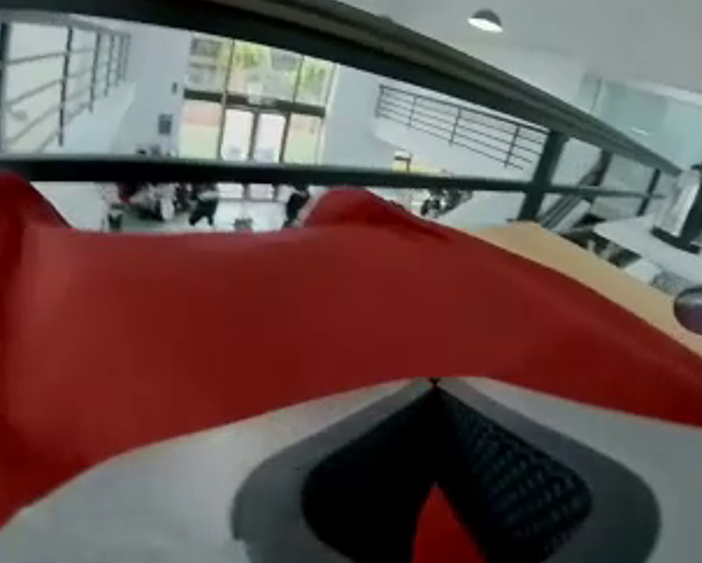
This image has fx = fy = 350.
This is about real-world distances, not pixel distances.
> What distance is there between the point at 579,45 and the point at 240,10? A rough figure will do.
606 cm
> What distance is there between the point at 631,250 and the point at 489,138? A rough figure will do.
594 cm
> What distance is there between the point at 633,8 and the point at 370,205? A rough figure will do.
585 cm
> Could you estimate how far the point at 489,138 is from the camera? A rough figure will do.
562 cm
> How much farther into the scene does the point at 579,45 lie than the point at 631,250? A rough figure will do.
329 cm
